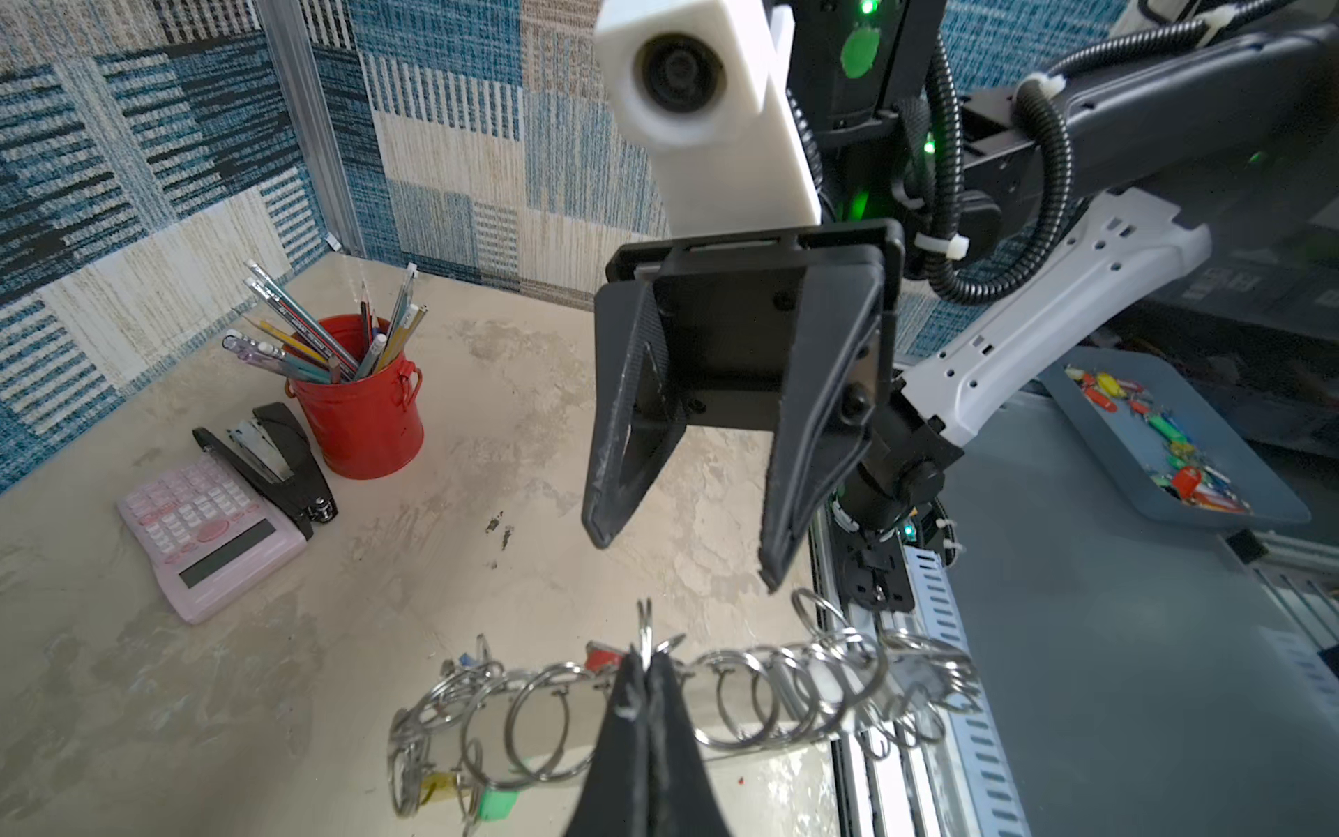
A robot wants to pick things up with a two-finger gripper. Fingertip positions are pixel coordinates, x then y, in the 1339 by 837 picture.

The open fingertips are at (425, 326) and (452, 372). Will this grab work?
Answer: No

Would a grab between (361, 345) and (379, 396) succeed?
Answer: Yes

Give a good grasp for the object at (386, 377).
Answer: [[219, 374], [310, 354]]

